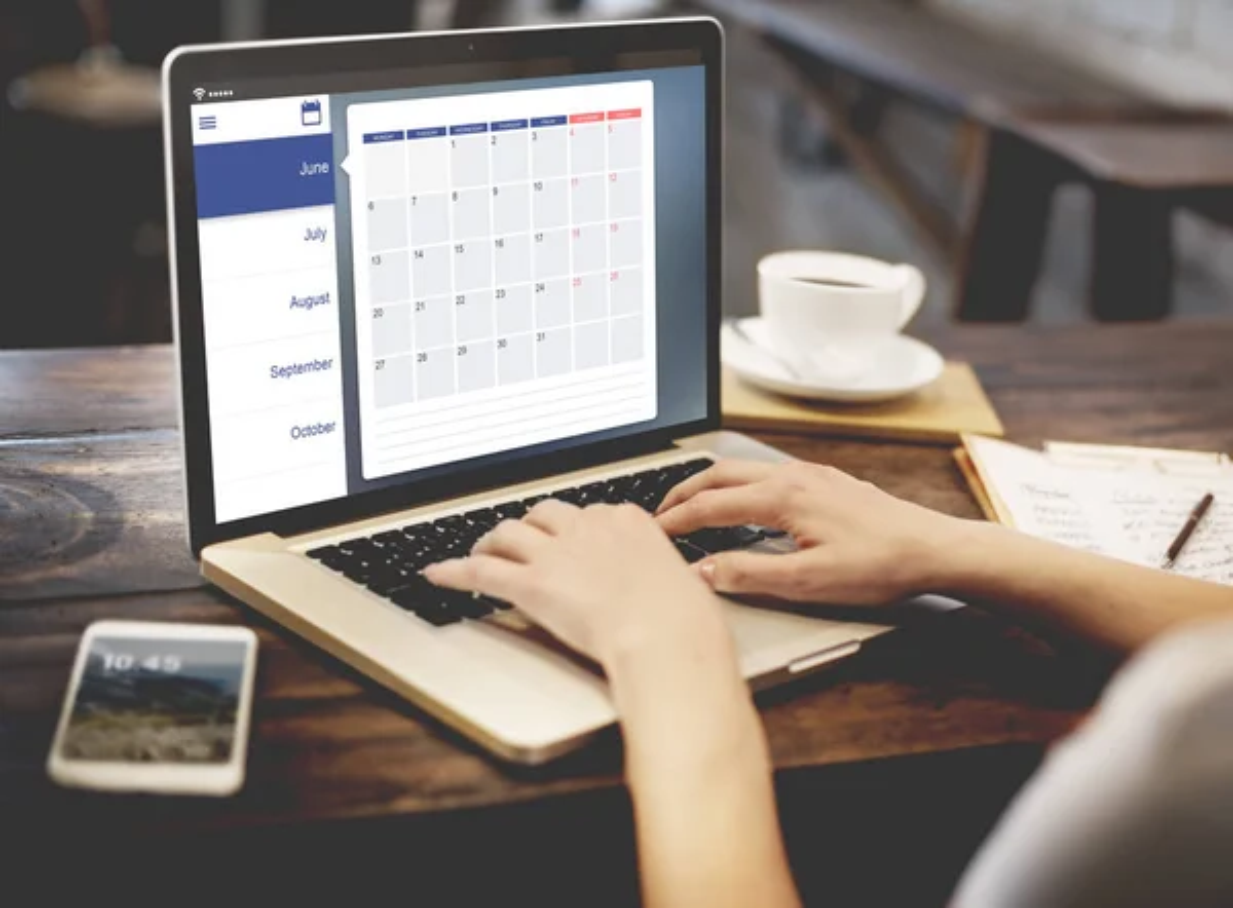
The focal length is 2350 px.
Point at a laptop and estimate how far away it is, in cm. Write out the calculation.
Pixel: (453, 339)
Opposite edges: (416, 38), (508, 759)
Span in the image = sqrt((508 - 416)**2 + (759 - 38)**2) = 727 px
Real span ~ 34.4 cm
Depth = focal length * real span / span in the image = 2350 * 34.4 / 727 = 111.2 cm
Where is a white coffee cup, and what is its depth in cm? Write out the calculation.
Pixel: (835, 309)
Opposite edges: (763, 315), (923, 300)
Span in the image = sqrt((923 - 763)**2 + (315 - 300)**2) = 161 px
Real span ~ 9.2 cm
Depth = focal length * real span / span in the image = 2350 * 9.2 / 161 = 134.3 cm
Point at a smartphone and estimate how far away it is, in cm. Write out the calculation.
Pixel: (157, 709)
Opposite edges: (52, 748), (255, 670)
Span in the image = sqrt((255 - 52)**2 + (748 - 670)**2) = 217 px
Real span ~ 8.9 cm
Depth = focal length * real span / span in the image = 2350 * 8.9 / 217 = 96.4 cm
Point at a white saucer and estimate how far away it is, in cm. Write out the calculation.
Pixel: (862, 387)
Opposite edges: (722, 358), (940, 374)
Span in the image = sqrt((940 - 722)**2 + (374 - 358)**2) = 219 px
Real span ~ 12.7 cm
Depth = focal length * real span / span in the image = 2350 * 12.7 / 219 = 136.3 cm
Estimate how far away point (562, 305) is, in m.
1.17
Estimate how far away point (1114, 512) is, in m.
1.21
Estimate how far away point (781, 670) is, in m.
1.02
